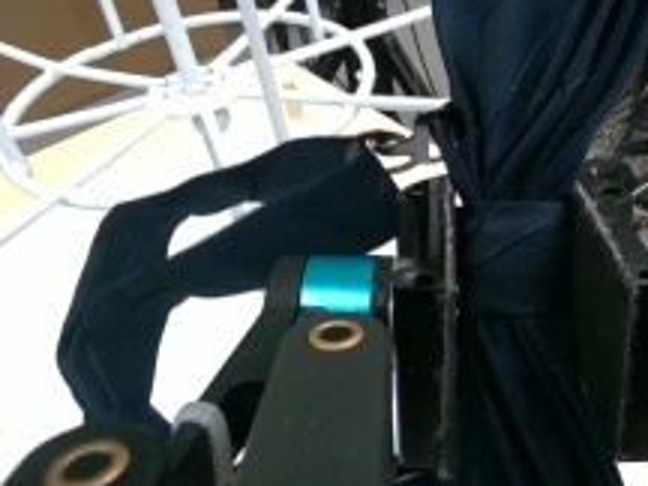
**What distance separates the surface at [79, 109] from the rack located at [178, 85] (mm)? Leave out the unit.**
1883

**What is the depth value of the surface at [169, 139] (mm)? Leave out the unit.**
550

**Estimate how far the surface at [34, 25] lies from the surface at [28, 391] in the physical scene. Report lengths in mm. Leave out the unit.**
1623

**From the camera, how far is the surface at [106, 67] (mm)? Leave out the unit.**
1901

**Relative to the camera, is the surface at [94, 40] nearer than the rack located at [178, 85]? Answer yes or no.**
No.

